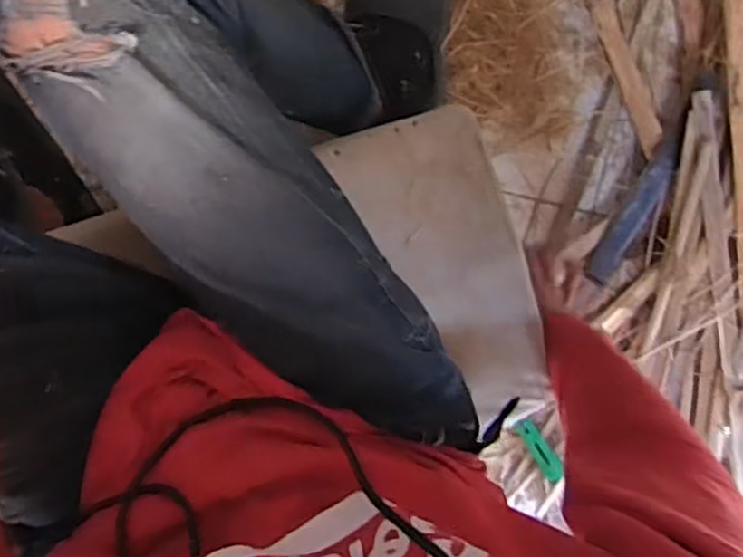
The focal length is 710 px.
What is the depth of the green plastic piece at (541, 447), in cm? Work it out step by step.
Edges: (522, 420), (559, 481)
Actual span ≈ 9.4 cm
Span in pixels = sqrt((559 - 522)^2 + (481 - 420)^2) = 71 px
Distance = focal length * actual span / span in pixels = 710 * 9.4 / 71 = 94.0 cm
